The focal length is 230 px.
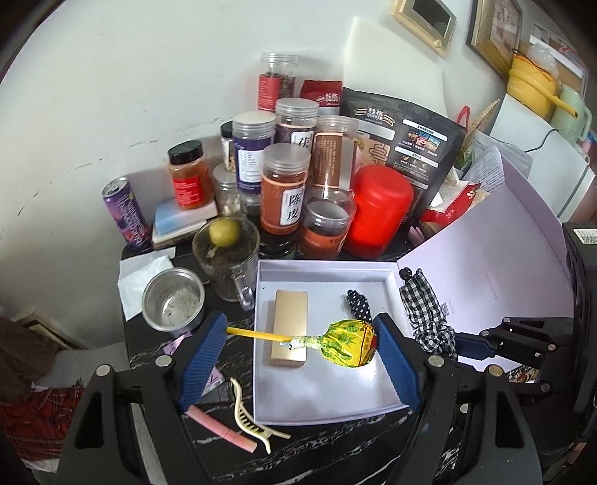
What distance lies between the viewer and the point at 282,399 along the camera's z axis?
0.256 metres

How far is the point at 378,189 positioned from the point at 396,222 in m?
0.074

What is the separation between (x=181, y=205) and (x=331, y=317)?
0.310m

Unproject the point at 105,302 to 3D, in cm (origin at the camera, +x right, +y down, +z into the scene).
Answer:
(-54.1, 14.2, 46.4)

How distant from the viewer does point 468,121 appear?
1.850ft

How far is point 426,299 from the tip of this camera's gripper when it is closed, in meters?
0.089

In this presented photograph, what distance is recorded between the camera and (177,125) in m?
0.296

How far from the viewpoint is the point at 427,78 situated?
1.226 ft

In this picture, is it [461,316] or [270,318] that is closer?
[461,316]

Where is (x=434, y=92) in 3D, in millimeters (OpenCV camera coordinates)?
(353, -413, 404)

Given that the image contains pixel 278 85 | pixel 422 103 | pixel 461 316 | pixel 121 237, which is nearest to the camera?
pixel 461 316

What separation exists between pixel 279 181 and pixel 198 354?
0.224 metres

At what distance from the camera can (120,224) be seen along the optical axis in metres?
0.314

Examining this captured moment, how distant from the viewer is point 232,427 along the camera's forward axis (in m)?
0.225

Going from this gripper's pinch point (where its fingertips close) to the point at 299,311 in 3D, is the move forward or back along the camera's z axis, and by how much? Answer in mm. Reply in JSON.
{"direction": "forward", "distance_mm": 169}

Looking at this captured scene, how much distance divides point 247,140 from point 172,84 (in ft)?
0.561

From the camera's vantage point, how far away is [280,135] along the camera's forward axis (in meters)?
0.280

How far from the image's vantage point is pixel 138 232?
34.8 centimetres

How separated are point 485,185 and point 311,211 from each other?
0.451 m

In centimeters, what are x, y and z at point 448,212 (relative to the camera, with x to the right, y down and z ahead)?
(29.3, -7.8, 37.2)

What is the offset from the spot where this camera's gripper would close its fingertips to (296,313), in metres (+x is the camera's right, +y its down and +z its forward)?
(-0.001, 0.047, 0.167)

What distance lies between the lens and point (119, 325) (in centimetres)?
55.0

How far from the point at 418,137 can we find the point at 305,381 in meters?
0.432

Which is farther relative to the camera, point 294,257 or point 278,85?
point 294,257

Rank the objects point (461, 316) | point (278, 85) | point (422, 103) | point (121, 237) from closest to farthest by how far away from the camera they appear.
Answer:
point (461, 316) < point (278, 85) < point (121, 237) < point (422, 103)

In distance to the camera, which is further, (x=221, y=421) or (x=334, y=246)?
(x=334, y=246)

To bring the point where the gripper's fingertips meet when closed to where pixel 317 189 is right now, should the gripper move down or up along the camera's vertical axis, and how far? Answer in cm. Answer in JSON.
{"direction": "up", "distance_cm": 12.2}
